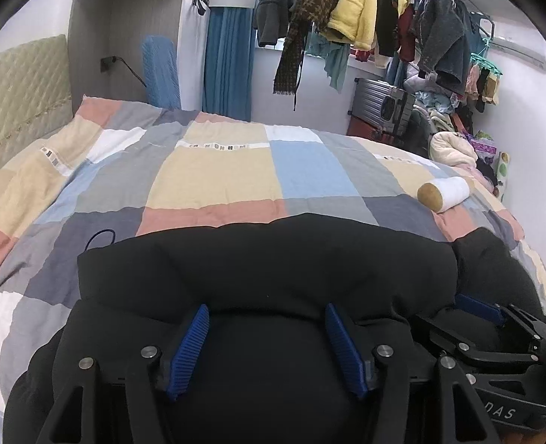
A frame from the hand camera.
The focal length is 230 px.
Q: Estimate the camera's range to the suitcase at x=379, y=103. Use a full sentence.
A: Measured from the camera, the suitcase at x=379, y=103 is 1.55 m away.
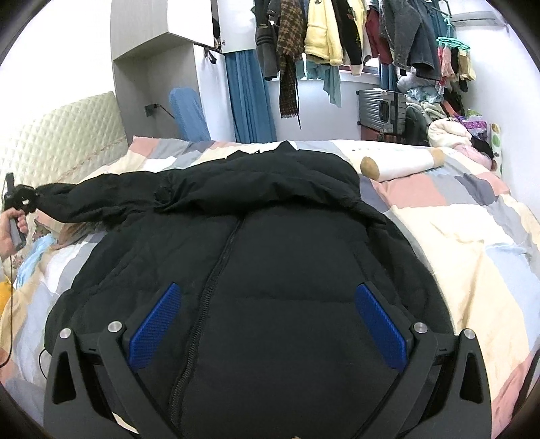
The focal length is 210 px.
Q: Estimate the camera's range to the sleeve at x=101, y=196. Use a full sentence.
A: Measured from the camera, the sleeve at x=101, y=196 is 0.45 m away.
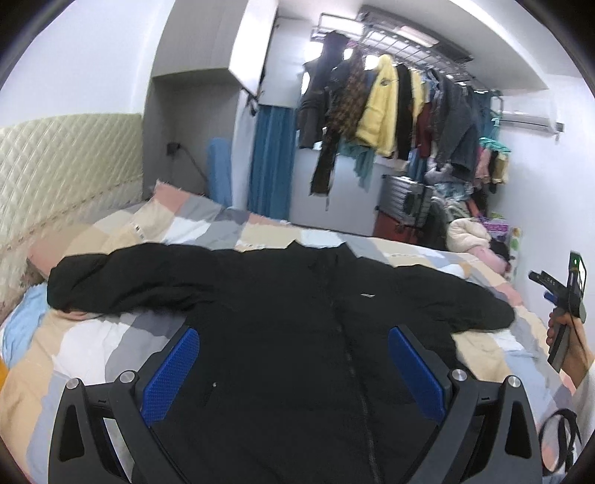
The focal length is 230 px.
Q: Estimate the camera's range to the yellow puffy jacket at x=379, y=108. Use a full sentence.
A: Measured from the camera, the yellow puffy jacket at x=379, y=108 is 1.06 m away.
